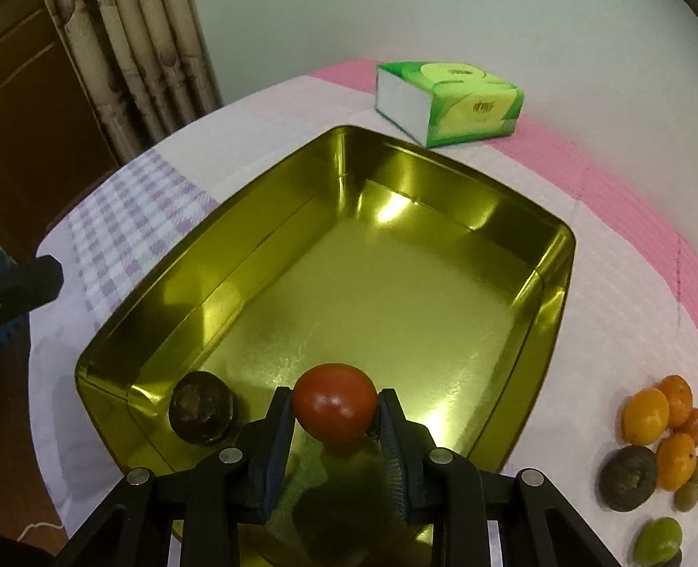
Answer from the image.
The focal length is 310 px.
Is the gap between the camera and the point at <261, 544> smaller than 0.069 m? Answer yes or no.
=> No.
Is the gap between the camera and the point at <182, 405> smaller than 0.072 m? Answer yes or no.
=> No.
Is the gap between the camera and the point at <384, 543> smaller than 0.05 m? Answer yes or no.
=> No.
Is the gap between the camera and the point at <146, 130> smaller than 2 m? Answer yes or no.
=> Yes.
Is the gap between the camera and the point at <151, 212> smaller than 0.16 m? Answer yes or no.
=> No.
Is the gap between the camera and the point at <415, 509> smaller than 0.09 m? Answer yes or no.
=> Yes.
